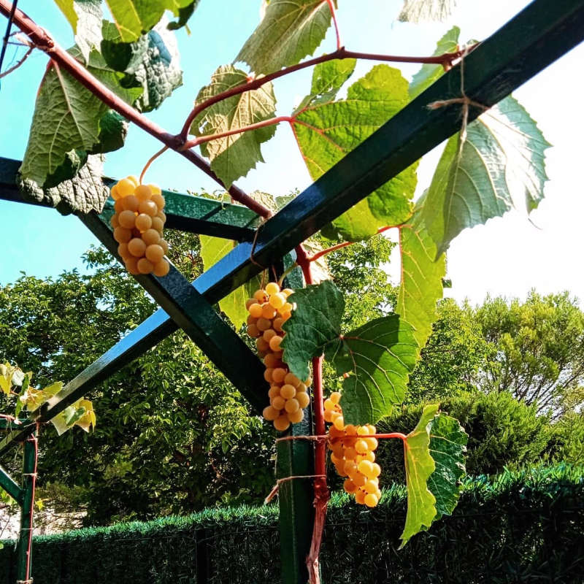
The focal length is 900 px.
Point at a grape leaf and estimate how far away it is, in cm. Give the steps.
Position in the image: (345, 135)
Opposite edges: (341, 77), (367, 236)
Size in the image = sqrt((367 - 341)^2 + (236 - 77)^2) = 161 px
Physical size: about 15.7 cm
Distance = focal length * physical size / size in the image = 900 * 15.7 / 161 = 87.8 cm
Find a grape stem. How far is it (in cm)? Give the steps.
Position in the image: (293, 68)
Opposite edges: (188, 114), (475, 44)
Size in the image = sqrt((475 - 188)^2 + (114 - 44)^2) = 295 px
Physical size: about 25.2 cm
Distance = focal length * physical size / size in the image = 900 * 25.2 / 295 = 76.9 cm
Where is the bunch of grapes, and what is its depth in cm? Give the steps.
Position in the image: (270, 350)
Opposite edges: (266, 286), (289, 425)
Size in the image = sqrt((289 - 266)^2 + (425 - 286)^2) = 141 px
Physical size: about 13.8 cm
Distance = focal length * physical size / size in the image = 900 * 13.8 / 141 = 88.1 cm
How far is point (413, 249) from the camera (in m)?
0.922
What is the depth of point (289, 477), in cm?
92.0
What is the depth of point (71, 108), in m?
0.781
